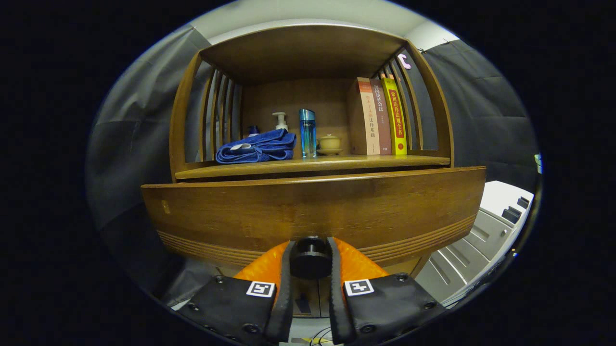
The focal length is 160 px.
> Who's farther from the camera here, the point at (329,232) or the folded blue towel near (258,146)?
The folded blue towel near (258,146) is more distant.
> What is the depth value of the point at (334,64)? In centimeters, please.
About 40.6 centimeters from the camera.
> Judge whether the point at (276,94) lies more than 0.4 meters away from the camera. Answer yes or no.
Yes
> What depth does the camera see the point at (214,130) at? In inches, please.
That's 14.7 inches.
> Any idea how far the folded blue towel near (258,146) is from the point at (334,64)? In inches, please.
Around 17.2 inches.
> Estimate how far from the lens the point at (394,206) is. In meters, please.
About 0.158 meters from the camera.
